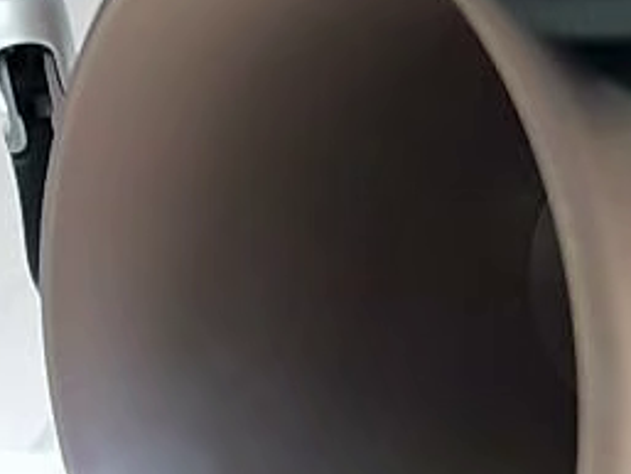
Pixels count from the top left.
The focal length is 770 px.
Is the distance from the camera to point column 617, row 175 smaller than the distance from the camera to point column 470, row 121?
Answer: yes
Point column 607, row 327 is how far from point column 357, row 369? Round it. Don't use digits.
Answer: ten centimetres
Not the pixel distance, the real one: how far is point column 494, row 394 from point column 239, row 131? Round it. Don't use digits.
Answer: eight centimetres
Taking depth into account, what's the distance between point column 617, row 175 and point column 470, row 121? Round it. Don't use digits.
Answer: nine centimetres
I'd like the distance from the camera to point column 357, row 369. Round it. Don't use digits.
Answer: sixteen centimetres
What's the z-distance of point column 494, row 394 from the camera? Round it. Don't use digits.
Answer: sixteen centimetres
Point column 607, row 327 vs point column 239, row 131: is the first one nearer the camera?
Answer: yes
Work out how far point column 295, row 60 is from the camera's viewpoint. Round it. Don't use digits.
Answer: thirteen centimetres
